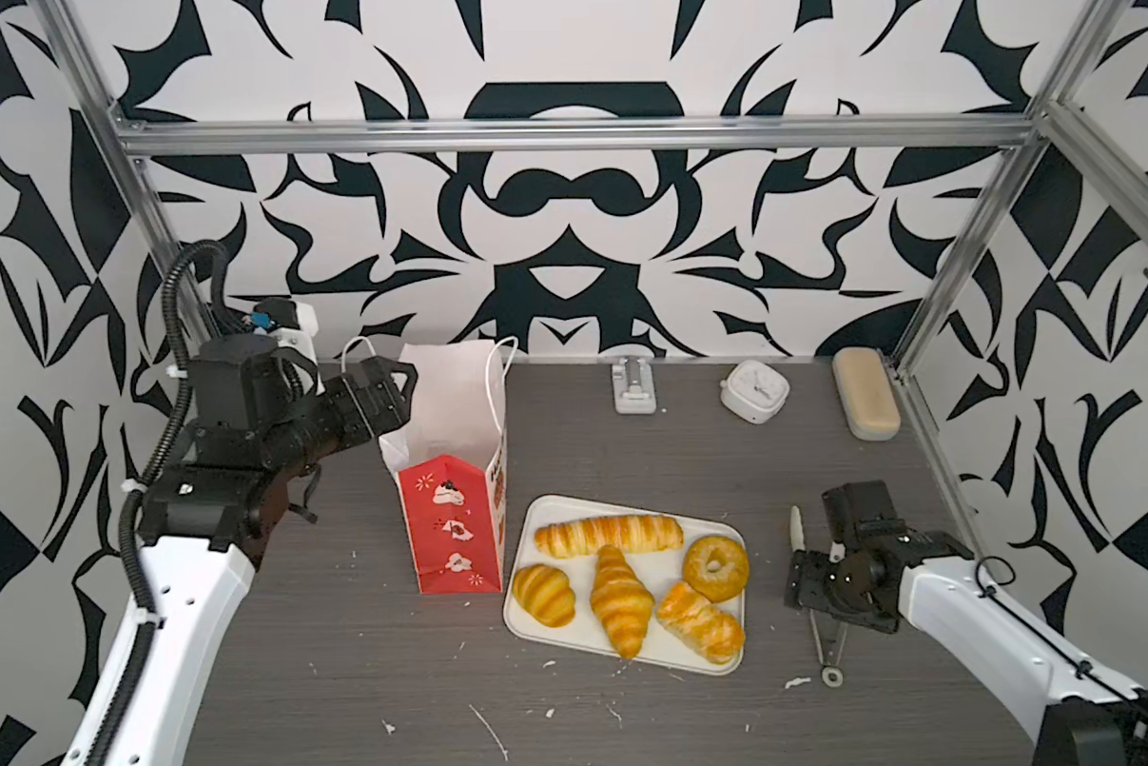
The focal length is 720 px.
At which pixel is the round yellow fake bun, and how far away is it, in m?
(546, 594), 0.908 m
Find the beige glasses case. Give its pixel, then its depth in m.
(869, 405), 1.125 m
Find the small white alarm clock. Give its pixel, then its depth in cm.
(753, 389), 115.3 cm
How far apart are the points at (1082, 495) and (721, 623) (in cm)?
46.5
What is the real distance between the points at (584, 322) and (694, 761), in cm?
69.1
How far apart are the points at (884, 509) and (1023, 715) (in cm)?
24.9
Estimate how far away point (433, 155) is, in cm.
100.1
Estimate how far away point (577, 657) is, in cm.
90.6
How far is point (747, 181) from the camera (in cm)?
102.8
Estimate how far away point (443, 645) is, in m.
0.918
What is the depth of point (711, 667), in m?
0.885
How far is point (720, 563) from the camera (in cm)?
96.8
